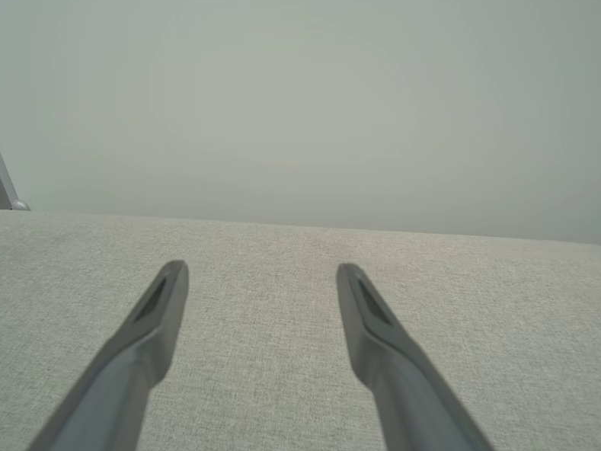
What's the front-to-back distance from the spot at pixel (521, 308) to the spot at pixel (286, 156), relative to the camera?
26.1 cm

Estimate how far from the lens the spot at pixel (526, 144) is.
52.1 cm

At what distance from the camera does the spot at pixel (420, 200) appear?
57.8 cm

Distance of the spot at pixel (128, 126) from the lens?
58.8 cm

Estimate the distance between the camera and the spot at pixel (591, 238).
56.9 cm

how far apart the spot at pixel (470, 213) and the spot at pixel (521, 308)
28.5 cm

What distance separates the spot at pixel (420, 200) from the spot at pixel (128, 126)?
47.3 cm

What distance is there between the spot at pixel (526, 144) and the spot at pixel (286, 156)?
31.5 cm

